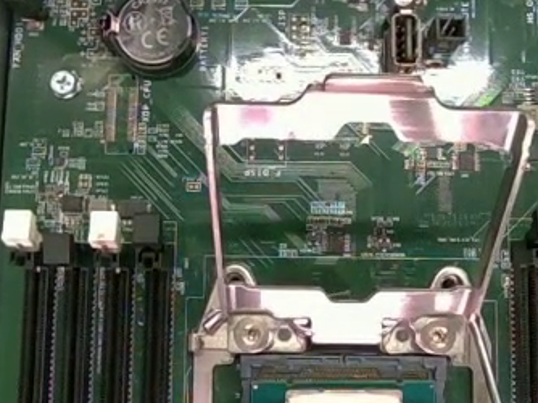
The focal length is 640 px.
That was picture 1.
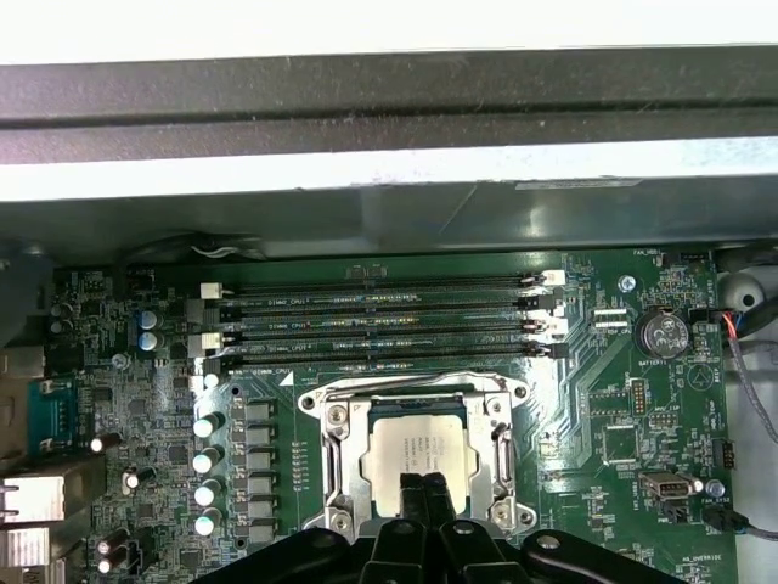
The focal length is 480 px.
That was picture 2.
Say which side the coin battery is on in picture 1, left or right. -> Left
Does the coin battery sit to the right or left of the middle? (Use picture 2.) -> Right
